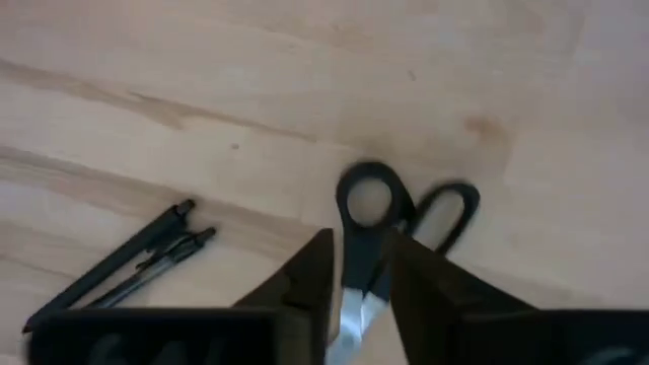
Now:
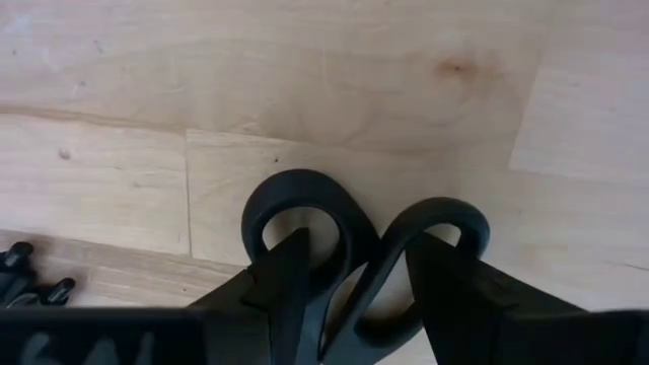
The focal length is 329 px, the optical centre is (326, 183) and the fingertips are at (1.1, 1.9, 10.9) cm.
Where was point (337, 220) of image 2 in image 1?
[391, 190]
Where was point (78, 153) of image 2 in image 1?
[244, 146]
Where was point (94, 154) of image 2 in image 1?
[254, 148]
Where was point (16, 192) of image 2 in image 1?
[197, 166]
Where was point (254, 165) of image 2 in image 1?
[351, 163]
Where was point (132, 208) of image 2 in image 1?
[267, 185]
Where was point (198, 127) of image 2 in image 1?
[323, 139]
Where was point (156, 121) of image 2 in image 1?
[299, 133]
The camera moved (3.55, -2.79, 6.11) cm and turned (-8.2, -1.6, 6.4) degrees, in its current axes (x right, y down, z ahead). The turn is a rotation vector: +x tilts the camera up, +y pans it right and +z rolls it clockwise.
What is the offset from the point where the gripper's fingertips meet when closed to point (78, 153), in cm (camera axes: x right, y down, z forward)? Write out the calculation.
Same point in image 1: (244, 146)
Lens distortion: small
Without the rotation = (244, 146) rotated by (8.2, 1.6, -6.4) degrees = (245, 107)
Shift in x = 245 - 78 = 167 px
Pixels from centre = 245 - 326 = -81 px
Depth = (focal length · move right - pixels from centre · move ahead) / shift = (329 · 3.55 - (-81) · 6.11) / 167 = (1167.95 - (-494.91)) / 167 = 1662.86 / 167 = 10.0 cm
Right of the camera = (x - centre x) · depth / focal length = (78 - 326) · 10.0 / 329 = -7.5 cm
Down from the camera = (y - centre y) · depth / focal length = (153 - 183) · 10.0 / 329 = -0.9 cm
Offset = (right, down, depth) - fingertips = (-7.5, -0.9, 10.0) - (1.1, 1.9, 10.9) = (-8.6, -2.8, -0.9) cm
Would the fingertips close on that exact spot? no
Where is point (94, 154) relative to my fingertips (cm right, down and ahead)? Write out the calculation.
Same point in image 1: (254, 148)
Lens distortion: small
Without the rotation = (254, 148) rotated by (8.2, 1.6, -6.4) degrees = (256, 108)
Shift in x = 256 - 94 = 162 px
Pixels from centre = 256 - 326 = -70 px
Depth = (focal length · move right - pixels from centre · move ahead) / shift = (329 · 3.55 - (-70) · 6.11) / 162 = (1167.95 - (-427.7)) / 162 = 1595.65 / 162 = 9.8 cm
Right of the camera = (x - centre x) · depth / focal length = (94 - 326) · 9.8 / 329 = -6.9 cm
Down from the camera = (y - centre y) · depth / focal length = (154 - 183) · 9.8 / 329 = -0.9 cm
Offset = (right, down, depth) - fingertips = (-6.9, -0.9, 9.8) - (1.1, 1.9, 10.9) = (-8.0, -2.8, -1.1) cm
Would the fingertips close on that exact spot? no
